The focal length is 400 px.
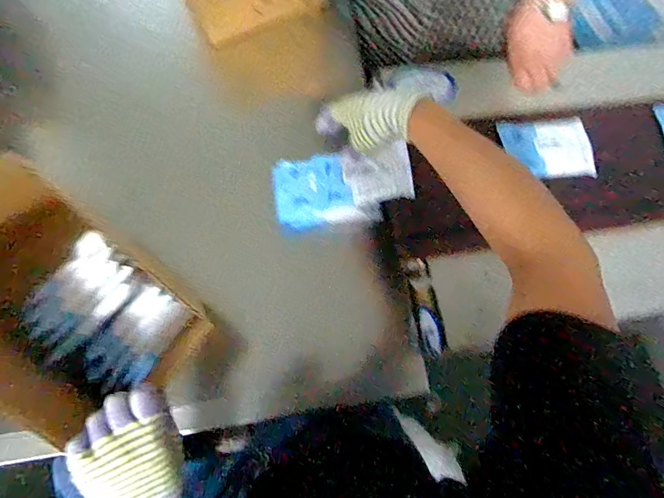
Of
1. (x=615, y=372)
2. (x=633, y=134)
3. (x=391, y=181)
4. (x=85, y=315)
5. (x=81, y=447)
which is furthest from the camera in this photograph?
(x=633, y=134)

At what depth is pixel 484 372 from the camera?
1.489ft

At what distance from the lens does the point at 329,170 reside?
1.853 ft

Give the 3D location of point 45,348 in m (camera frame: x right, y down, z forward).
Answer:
(-0.305, 0.106, 0.429)

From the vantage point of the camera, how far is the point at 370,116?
0.482 meters

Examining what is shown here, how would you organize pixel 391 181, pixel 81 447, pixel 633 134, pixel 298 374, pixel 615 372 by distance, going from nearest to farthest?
pixel 615 372, pixel 81 447, pixel 391 181, pixel 298 374, pixel 633 134

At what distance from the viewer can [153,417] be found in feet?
1.159

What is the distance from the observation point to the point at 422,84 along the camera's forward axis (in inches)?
25.13

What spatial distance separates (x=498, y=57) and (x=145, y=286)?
64.6cm

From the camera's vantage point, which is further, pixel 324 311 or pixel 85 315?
pixel 324 311

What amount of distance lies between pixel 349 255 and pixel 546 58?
17.14 inches

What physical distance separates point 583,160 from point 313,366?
513 mm

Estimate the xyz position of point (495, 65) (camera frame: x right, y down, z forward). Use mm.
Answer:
(276, -310, 674)

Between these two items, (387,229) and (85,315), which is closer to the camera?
(85,315)

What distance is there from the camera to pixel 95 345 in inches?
17.73

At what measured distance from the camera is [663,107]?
753mm

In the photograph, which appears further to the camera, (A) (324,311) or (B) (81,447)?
(A) (324,311)

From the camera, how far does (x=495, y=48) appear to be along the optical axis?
2.172 feet

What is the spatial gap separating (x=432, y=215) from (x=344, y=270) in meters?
0.157

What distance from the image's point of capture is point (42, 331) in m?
0.430

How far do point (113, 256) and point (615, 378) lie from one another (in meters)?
0.489

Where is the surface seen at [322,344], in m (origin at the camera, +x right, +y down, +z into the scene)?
(-0.015, 0.147, 0.621)

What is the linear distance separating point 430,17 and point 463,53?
8.4 cm
